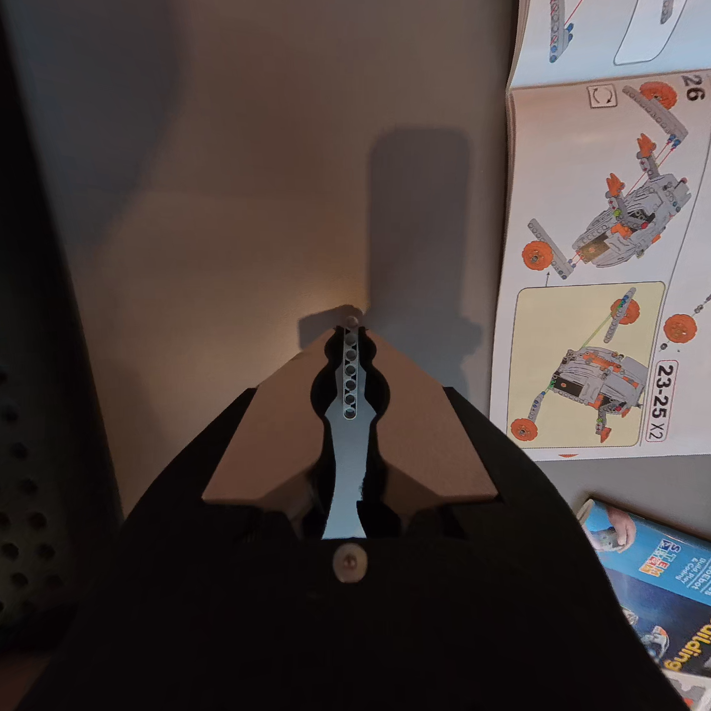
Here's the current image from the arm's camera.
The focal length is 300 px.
The estimated depth of the surface at x=677, y=203 from the camera is 13.6 cm.
The camera is separated from the surface at x=284, y=543 by 5.3 cm.
The surface at x=677, y=203 lies at a distance from the surface at x=95, y=176 of about 27.9 cm.
A straight line from the surface at x=47, y=561 to the surface at x=321, y=377 would be 22.0 cm long.
In this image, the surface at x=47, y=561 is behind the surface at x=431, y=520 by roughly 11.8 cm.
The camera sees the surface at x=689, y=665 at a depth of 19.4 cm.
Measured point to point, the surface at x=689, y=665 and the surface at x=431, y=520 are 29.6 cm apart.
The surface at x=321, y=377 appears at a camera distance of 10.0 cm.
